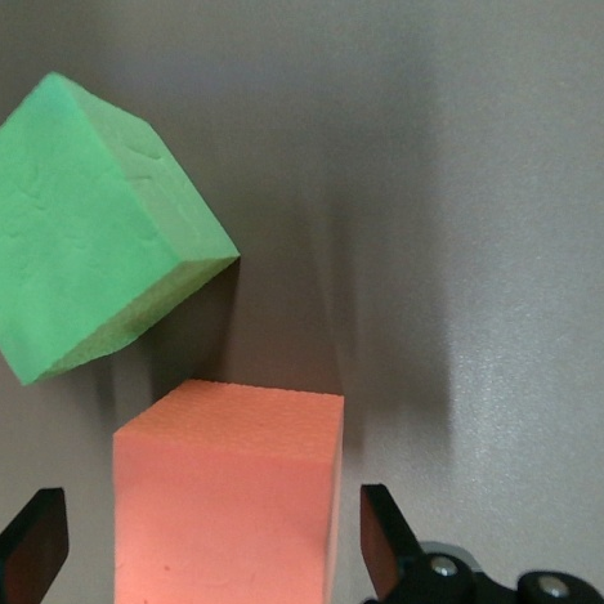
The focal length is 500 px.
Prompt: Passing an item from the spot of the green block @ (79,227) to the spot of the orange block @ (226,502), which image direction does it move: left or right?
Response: right

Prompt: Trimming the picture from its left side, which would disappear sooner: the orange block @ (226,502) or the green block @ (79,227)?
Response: the green block

